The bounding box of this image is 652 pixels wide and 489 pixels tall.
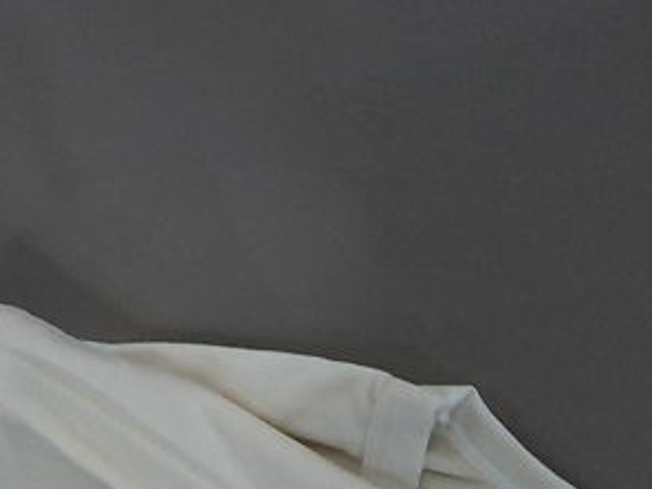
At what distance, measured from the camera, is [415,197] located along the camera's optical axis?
0.318m

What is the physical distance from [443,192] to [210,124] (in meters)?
0.077

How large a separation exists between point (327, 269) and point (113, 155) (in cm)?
8.1

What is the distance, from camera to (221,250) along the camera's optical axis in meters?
0.333

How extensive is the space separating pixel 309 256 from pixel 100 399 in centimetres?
8.4

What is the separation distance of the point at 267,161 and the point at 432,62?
0.060 meters

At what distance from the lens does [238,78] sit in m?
0.323

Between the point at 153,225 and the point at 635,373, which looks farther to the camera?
the point at 153,225

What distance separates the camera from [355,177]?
0.320 metres

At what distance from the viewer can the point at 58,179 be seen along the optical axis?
1.119 ft

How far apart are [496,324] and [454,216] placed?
35mm

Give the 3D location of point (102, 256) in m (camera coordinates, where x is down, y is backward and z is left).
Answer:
(0.004, -0.342, 0.076)

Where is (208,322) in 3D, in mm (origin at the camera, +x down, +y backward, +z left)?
(26, -338, 39)

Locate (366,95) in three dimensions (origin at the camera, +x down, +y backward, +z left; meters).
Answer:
(-0.046, -0.316, -0.013)

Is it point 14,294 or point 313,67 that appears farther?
point 14,294

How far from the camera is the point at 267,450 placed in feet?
1.066

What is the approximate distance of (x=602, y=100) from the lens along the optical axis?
0.302m

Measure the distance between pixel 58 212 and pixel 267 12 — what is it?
0.100 metres

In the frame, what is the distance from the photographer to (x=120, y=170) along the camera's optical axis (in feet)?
1.102

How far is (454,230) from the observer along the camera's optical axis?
0.317 metres
